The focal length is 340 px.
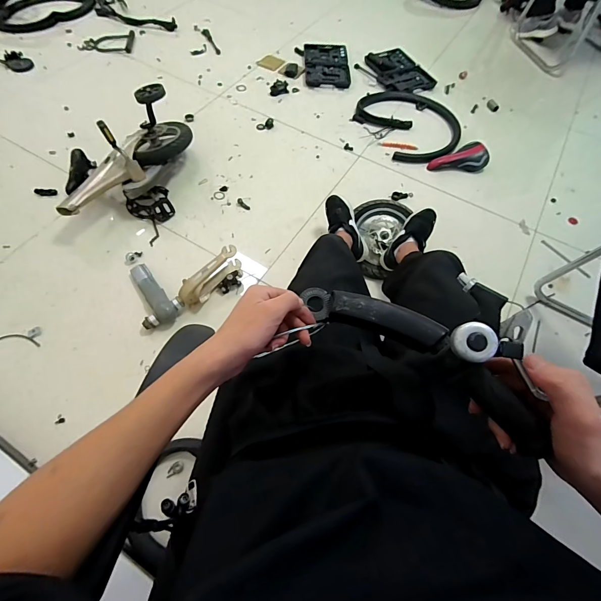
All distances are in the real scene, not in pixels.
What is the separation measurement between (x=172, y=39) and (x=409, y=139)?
141.4cm

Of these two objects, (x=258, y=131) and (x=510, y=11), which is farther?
(x=510, y=11)

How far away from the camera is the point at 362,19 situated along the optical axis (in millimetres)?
2033

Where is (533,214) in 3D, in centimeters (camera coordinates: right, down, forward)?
(95.5, -35.4, 137.7)

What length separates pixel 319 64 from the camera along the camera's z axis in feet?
5.75

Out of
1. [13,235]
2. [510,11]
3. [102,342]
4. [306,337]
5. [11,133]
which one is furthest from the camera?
[510,11]

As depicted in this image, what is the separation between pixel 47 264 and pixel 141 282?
0.34m

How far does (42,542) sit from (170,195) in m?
1.29

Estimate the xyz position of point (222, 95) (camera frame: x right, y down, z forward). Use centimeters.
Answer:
(-38.0, -100.8, 164.6)

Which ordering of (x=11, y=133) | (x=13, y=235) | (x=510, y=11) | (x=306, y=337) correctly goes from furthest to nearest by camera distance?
(x=510, y=11) > (x=11, y=133) > (x=13, y=235) > (x=306, y=337)

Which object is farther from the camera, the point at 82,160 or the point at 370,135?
the point at 370,135

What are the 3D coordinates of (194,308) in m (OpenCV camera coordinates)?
(-0.352, 0.028, 1.110)

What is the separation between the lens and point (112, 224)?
4.085 feet

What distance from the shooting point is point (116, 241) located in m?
1.21

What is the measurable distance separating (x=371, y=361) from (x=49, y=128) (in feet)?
5.82

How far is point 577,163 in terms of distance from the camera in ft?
4.74

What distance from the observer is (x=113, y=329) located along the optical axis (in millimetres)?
1054

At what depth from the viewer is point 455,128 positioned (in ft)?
5.14

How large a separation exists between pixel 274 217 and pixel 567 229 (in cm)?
119.9

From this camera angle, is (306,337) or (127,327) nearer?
(306,337)

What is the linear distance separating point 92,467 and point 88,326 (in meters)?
0.95

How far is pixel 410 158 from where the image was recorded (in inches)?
58.43

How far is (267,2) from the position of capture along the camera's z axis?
2069 millimetres
